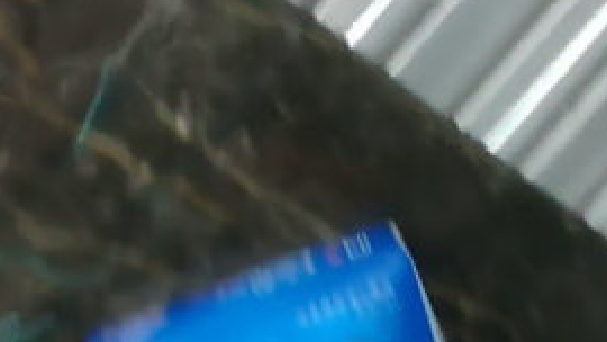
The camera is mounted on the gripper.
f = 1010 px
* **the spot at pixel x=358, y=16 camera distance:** 42.7 centimetres.
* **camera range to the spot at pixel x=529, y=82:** 43.8 centimetres.
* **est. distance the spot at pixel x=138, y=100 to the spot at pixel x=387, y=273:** 12.5 centimetres.
